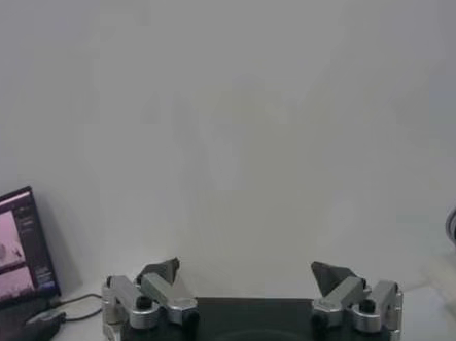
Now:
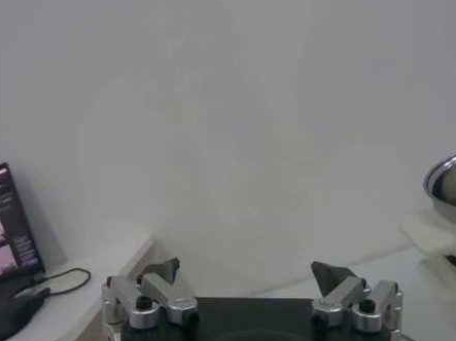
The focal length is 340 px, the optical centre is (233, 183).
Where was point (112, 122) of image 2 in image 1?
[134, 150]
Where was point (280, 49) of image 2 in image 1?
[300, 85]
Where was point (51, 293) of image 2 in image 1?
[67, 319]
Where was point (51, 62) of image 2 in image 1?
[79, 91]
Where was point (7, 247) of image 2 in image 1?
[25, 268]
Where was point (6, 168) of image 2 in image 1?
[29, 192]
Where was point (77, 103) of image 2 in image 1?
[101, 131]
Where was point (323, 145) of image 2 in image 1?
[341, 178]
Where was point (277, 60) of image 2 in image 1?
[296, 94]
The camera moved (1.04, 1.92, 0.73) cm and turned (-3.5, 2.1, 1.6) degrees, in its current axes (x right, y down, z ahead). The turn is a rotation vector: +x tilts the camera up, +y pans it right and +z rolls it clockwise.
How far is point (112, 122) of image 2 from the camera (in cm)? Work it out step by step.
Match in image 1: (134, 150)
Lens distortion: small
Corrected for the turn = (134, 150) rotated by (3.5, -2.1, -1.6) degrees = (118, 131)
Parallax in y = 131 - 122 = 9 px, too small to triangulate
Estimated depth ≈ 69.8 cm
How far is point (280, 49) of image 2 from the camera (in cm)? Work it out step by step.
Match in image 1: (300, 85)
Lens distortion: small
Corrected for the turn = (300, 85) rotated by (3.5, -2.1, -1.6) degrees = (285, 61)
Parallax in y = 61 - 49 = 12 px
Pixels from centre = 61 - 183 = -122 px
Depth = (focal length × move down - pixels from centre × move ahead) / parallax = (340 × 1.92 - (-122) × 0.73) / 12 = (652.8 - (-89.06)) / 12 = 741.86 / 12 = 61.8 cm
